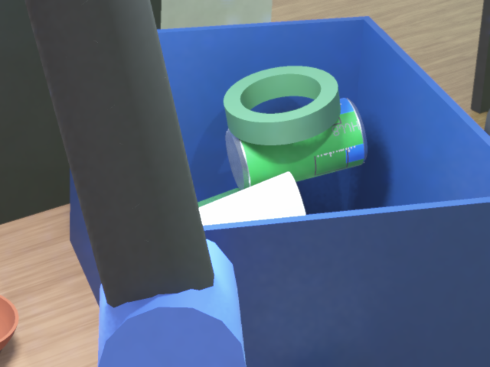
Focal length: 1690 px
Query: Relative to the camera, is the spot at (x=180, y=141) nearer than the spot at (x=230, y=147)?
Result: yep
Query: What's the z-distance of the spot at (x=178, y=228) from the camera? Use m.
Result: 1.12 m
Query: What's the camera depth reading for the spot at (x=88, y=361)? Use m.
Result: 1.49 m
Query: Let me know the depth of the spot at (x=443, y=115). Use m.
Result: 1.50 m
